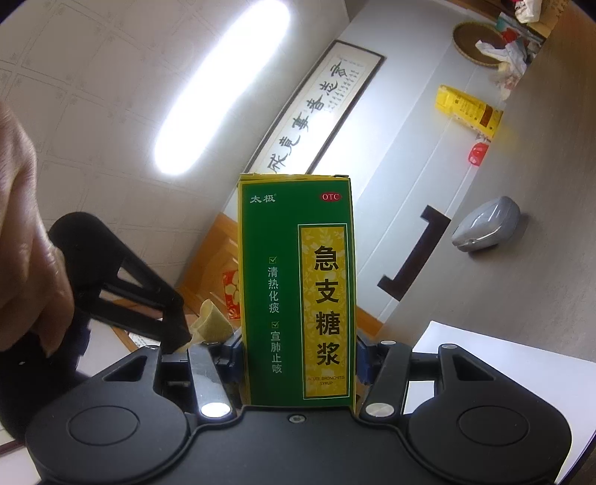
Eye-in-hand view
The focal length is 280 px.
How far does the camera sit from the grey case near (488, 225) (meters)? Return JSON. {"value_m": 0.24}
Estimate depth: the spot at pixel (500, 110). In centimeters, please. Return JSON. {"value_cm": 133}
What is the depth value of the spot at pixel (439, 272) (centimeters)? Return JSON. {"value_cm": 44}
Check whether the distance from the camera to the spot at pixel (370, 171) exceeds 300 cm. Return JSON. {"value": false}
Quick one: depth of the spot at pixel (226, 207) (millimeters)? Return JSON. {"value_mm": 2201}
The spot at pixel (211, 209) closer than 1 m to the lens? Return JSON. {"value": false}
